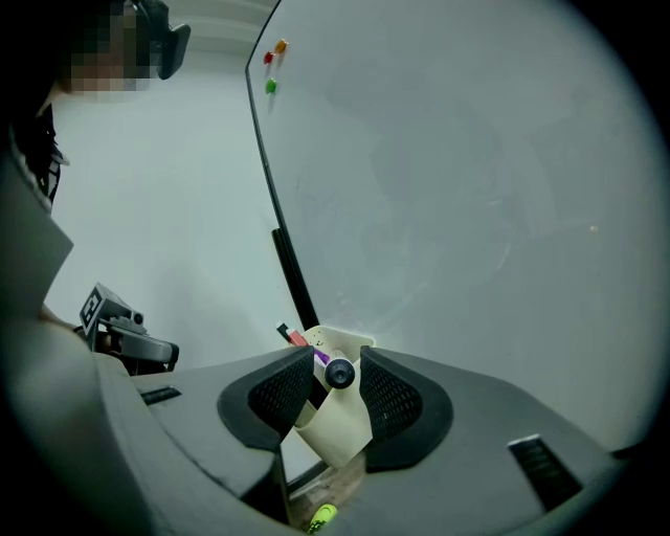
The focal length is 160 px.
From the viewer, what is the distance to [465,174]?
61 mm

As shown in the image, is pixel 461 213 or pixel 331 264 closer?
pixel 461 213

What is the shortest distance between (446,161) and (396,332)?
0.416 ft

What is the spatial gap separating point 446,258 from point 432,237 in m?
0.015

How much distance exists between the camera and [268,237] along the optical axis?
1.028ft

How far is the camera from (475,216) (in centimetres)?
6.4

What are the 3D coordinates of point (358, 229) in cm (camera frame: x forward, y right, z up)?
(12.7, 1.9, 3.0)

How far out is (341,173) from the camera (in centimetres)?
12.3

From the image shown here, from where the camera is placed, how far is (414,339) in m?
0.111

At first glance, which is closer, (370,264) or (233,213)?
(370,264)

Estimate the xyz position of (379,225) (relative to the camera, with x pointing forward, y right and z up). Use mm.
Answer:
(111, 32, 30)

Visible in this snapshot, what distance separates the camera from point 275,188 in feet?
0.738

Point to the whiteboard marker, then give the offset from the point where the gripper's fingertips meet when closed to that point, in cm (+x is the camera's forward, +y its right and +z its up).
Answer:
(340,374), offset (-2.3, 1.0, -1.1)

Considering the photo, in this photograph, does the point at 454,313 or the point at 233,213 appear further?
the point at 233,213

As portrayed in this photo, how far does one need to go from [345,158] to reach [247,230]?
281 mm

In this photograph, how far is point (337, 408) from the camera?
0.100 metres

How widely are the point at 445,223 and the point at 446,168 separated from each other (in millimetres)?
31

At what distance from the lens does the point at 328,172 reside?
0.442 ft
